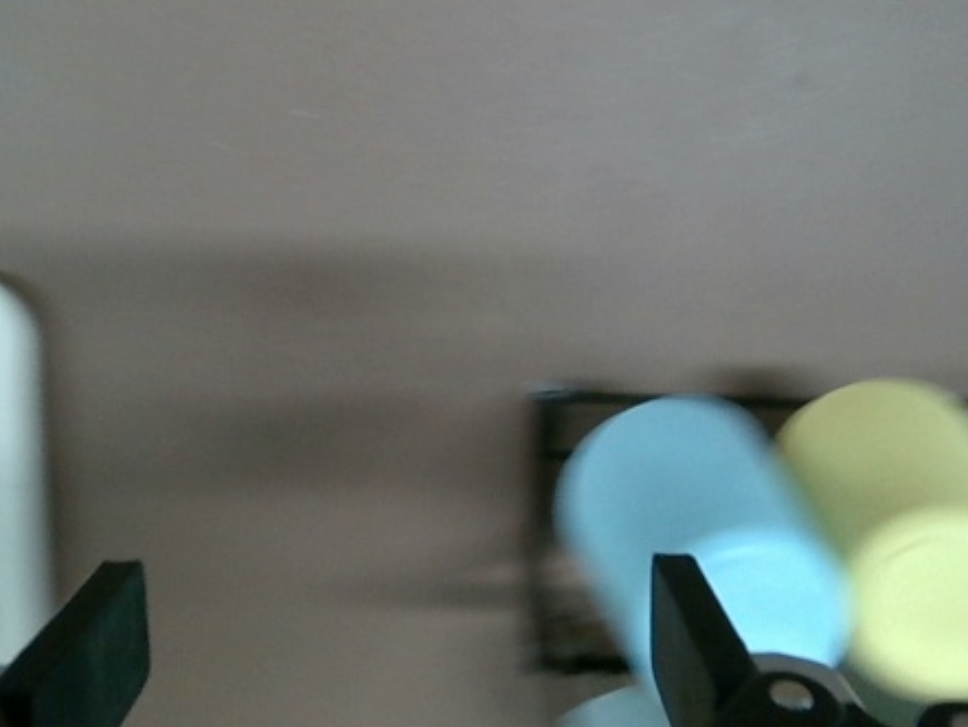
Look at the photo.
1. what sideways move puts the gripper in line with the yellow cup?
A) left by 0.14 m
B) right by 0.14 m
B
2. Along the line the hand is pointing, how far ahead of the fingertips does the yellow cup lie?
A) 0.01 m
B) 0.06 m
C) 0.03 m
B
